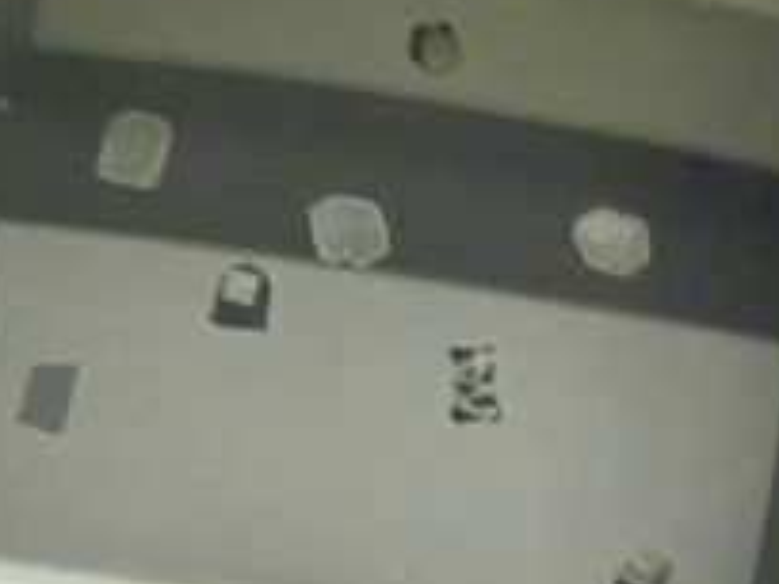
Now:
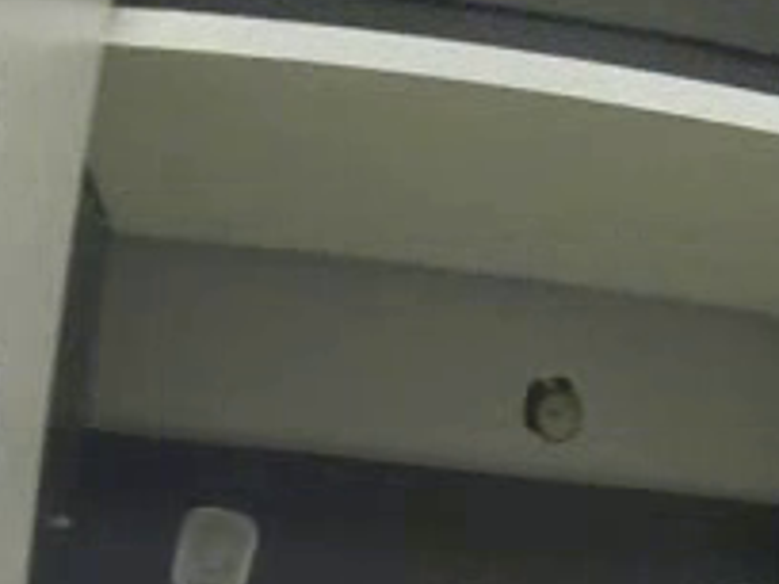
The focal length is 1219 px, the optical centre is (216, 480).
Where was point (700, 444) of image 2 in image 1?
[569, 92]
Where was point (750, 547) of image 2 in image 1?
[614, 175]
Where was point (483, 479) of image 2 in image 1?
[373, 99]
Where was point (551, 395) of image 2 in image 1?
[435, 35]
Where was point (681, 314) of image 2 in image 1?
out of view
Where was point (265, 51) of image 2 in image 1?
out of view
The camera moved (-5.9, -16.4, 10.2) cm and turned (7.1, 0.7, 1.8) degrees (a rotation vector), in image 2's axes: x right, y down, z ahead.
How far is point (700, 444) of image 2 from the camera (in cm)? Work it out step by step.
In image 1: (569, 92)
Lens distortion: too large to triangulate
Estimated depth: about 61.1 cm
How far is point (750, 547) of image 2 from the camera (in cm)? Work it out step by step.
In image 1: (614, 175)
Lens distortion: too large to triangulate
Estimated depth: about 60.8 cm
